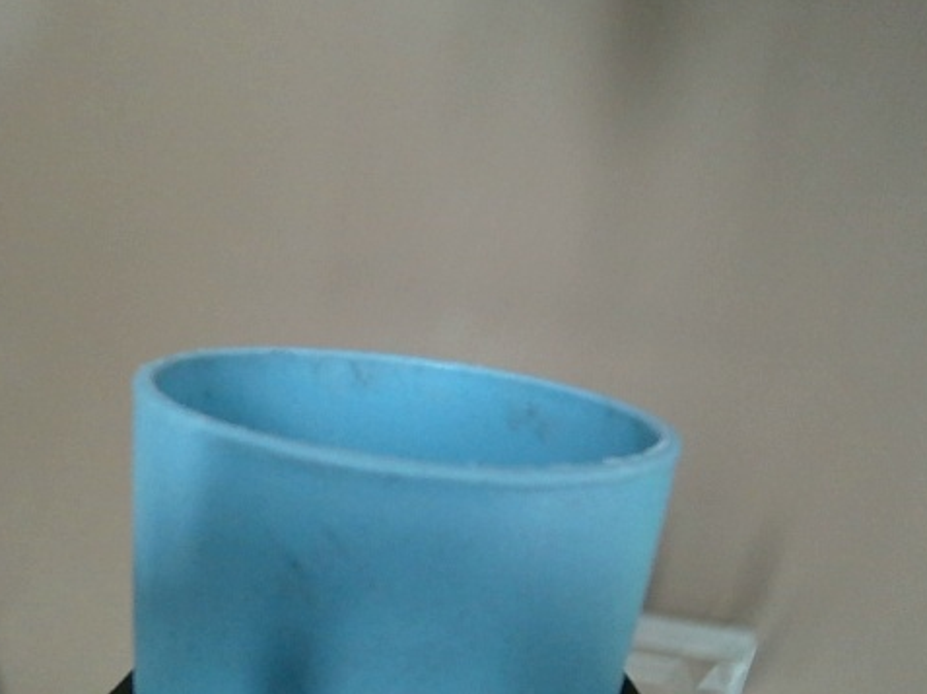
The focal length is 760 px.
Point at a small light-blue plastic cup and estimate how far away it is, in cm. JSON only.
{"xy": [397, 549], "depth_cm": 7.8}
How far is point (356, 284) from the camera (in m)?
0.499
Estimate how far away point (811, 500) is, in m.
0.504
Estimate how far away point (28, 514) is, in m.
0.613
